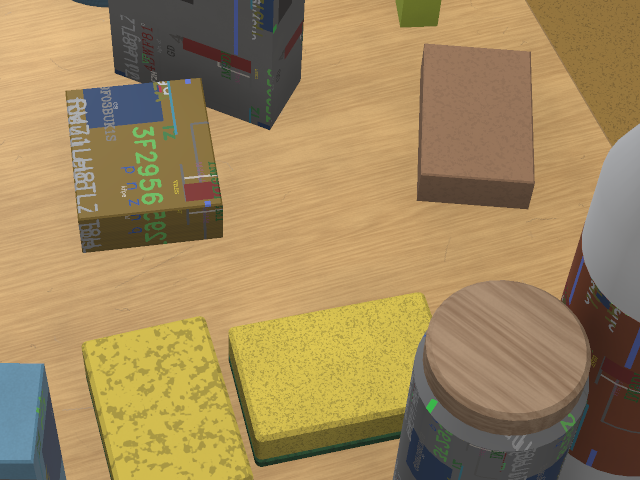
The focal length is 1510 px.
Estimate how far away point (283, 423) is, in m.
0.667
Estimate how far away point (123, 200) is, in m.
0.734
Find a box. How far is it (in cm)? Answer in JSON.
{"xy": [475, 127], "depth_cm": 78.0}
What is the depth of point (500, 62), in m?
0.808
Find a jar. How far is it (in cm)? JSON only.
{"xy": [495, 387], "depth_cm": 54.8}
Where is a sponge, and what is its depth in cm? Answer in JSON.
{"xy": [327, 377], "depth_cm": 68.2}
